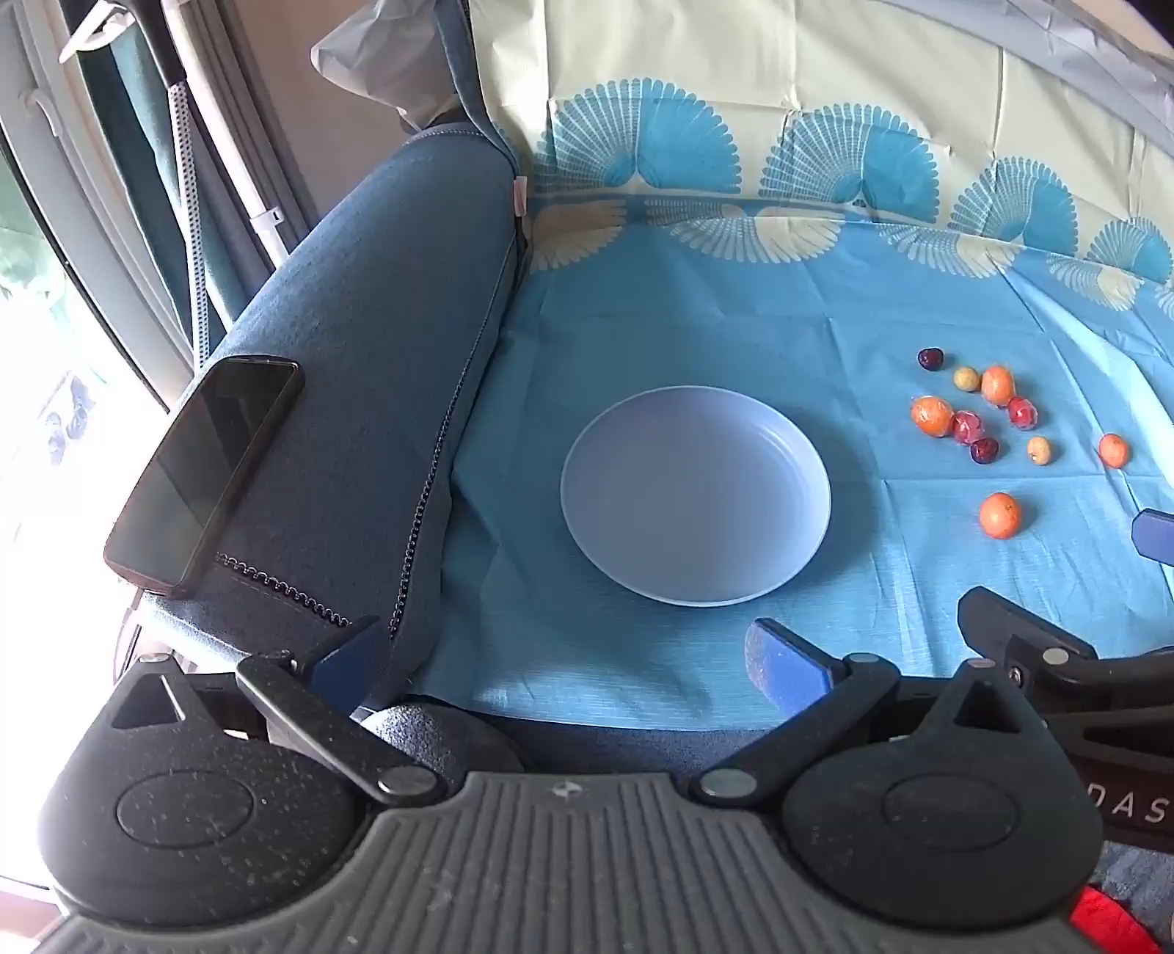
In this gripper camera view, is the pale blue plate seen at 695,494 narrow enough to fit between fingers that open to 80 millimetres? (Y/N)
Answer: N.
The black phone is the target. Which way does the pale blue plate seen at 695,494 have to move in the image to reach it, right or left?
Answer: Left.
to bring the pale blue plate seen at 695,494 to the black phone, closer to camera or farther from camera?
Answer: Closer.
